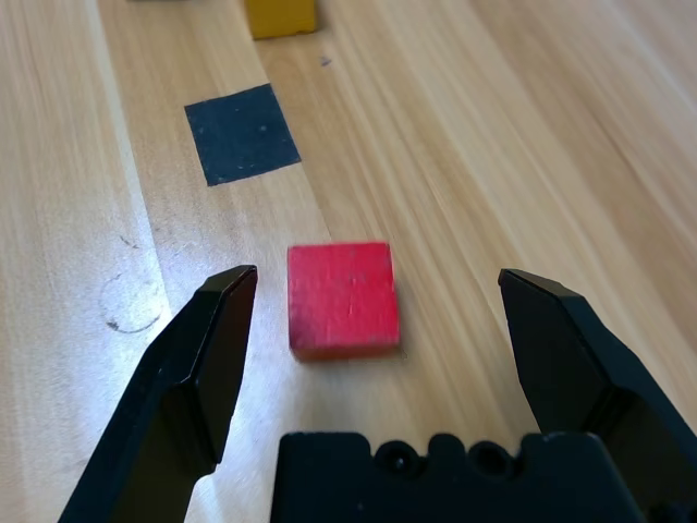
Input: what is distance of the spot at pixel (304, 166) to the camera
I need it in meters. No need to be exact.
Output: Around 0.22 meters.
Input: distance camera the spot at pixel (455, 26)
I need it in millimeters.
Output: It's about 255 millimeters away.
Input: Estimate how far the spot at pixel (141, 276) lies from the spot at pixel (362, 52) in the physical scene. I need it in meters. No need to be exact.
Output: About 0.17 meters, straight-line.
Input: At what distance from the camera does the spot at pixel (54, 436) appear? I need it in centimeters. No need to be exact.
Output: That's 16 centimeters.
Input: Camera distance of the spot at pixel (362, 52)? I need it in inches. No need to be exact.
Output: Looks like 10 inches.
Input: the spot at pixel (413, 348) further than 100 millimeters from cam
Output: yes
